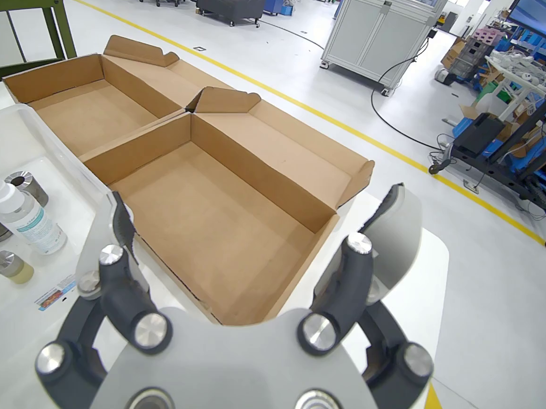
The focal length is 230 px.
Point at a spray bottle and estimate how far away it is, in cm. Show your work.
Position in the image: (18, 209)
Endpoints: (6, 226), (34, 198)
Size in the image = √((34 - 6)² + (226 - 198)²) = 40 px
Physical size ≈ 4.0 cm
Depth = focal length · physical size / size in the image = 230 · 4.0 / 40 = 23.0 cm
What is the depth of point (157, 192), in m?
0.382
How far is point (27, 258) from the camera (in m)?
0.283
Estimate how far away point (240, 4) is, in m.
3.132
